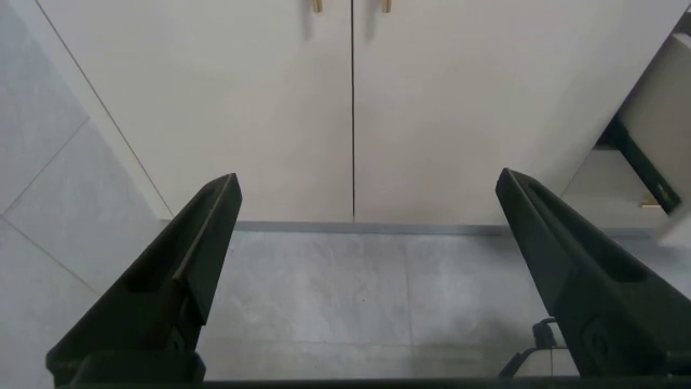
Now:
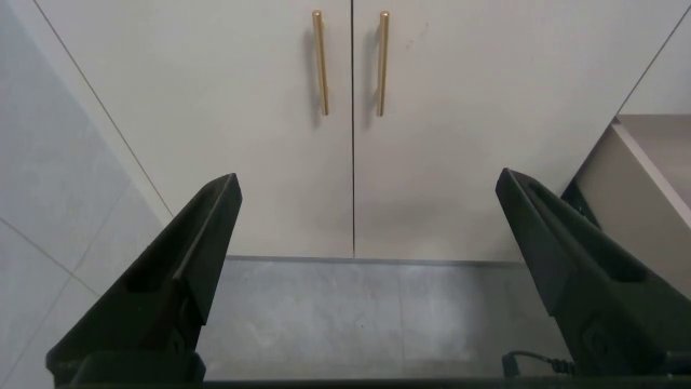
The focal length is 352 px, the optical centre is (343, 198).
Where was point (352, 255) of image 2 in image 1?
[352, 220]
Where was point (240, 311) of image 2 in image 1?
[224, 285]
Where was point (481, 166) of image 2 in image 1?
[504, 96]
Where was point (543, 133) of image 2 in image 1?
[582, 47]
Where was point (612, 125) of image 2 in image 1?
[672, 36]
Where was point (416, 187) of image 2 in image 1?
[426, 126]
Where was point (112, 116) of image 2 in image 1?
[58, 27]
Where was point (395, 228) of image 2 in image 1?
[401, 183]
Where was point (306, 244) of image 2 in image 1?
[298, 206]
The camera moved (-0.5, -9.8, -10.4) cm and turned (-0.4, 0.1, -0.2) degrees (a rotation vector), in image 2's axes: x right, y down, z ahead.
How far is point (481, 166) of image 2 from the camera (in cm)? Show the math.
In image 1: (504, 96)
Lens distortion: small
Corrected for the turn = (504, 96) rotated by (0.4, -0.1, 0.2) degrees = (504, 94)
Parallax in y = 94 − 166 = -72 px
Pixels from centre = 94 − 198 = -104 px
Depth = (focal length × move down − pixels from centre × move ahead) / parallax = (352 × (-9.8) − (-104) × (-10.4)) / (-72) = (-3449.6 − 1081.6) / (-72) = -4531.2 / (-72) = 62.9 cm
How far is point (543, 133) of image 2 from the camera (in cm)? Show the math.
In image 1: (582, 47)
Lens distortion: small
Corrected for the turn = (582, 47) rotated by (0.4, -0.1, 0.2) degrees = (582, 45)
Parallax in y = 45 − 133 = -88 px
Pixels from centre = 45 − 198 = -153 px
Depth = (focal length × move down − pixels from centre × move ahead) / parallax = (352 × (-9.8) − (-153) × (-10.4)) / (-88) = (-3449.6 − 1591.2) / (-88) = -5040.8 / (-88) = 57.3 cm
